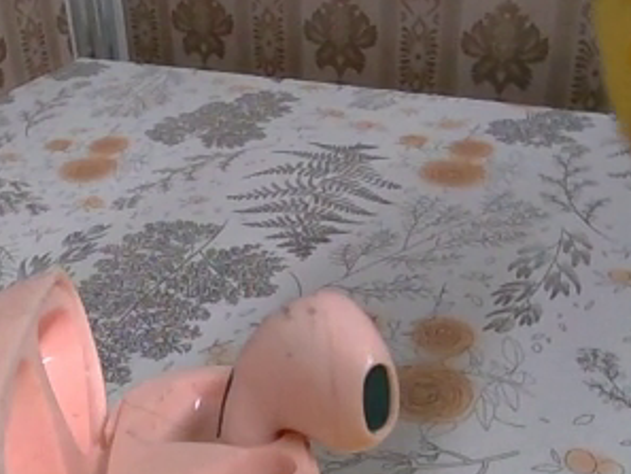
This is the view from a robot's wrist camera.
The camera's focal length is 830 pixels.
If you stretched a string from the point at (141, 294) straight to the point at (421, 436), how long would it be? No need to be exact. Tell me briefly. -> The distance is about 6 inches.
Camera distance of the point at (185, 215)? No need to be exact. Tell me briefly. -> It's roughly 19 inches from the lens.
Is the point at (421, 436) in excess of 6.4 inches from the lens? True or false? -> True
If I'm looking through this camera, how far away is the point at (35, 166)? No need to be exact. Tell me briefly. -> Estimated at 22 inches.
Given the point at (128, 132) and the point at (35, 254), return the one farther from the camera. Tell me briefly. -> The point at (128, 132) lies farther out.
What's the depth of the point at (141, 294) in this frame? No need to be exact. Tell me briefly. -> It's about 16 inches away.
Checking: how far is the point at (623, 228) from the point at (128, 132)? No need to be exact. Tell me briefly. -> I get 14 inches.
